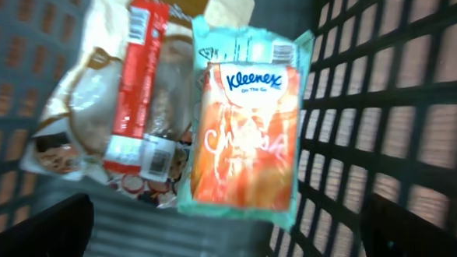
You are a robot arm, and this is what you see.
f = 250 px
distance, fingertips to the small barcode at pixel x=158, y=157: 14.8cm
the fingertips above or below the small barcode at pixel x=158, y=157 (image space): below
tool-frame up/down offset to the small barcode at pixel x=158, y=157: 6.3cm down
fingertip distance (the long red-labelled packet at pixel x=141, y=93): 16.0cm
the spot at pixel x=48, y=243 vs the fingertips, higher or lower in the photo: lower
